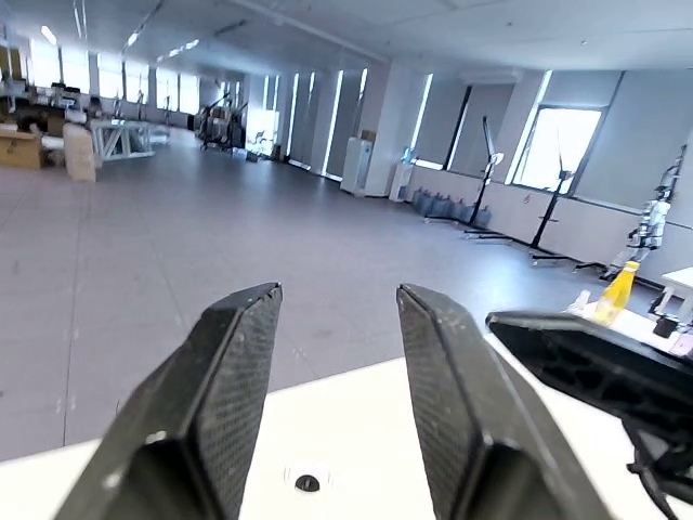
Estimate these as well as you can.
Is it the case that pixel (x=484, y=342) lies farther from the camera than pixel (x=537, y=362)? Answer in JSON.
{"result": false}

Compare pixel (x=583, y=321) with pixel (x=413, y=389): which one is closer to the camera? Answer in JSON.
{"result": "pixel (x=413, y=389)"}

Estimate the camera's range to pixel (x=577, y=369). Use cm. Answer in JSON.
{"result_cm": 12.4}

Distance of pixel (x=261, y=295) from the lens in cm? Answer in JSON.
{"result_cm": 8.2}

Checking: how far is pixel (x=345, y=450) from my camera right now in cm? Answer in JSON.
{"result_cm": 44.2}

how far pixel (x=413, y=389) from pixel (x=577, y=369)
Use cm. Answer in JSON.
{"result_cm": 8.4}

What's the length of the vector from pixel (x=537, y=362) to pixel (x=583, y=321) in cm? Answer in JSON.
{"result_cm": 2.5}

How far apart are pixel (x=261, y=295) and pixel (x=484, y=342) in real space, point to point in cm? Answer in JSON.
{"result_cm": 5.3}

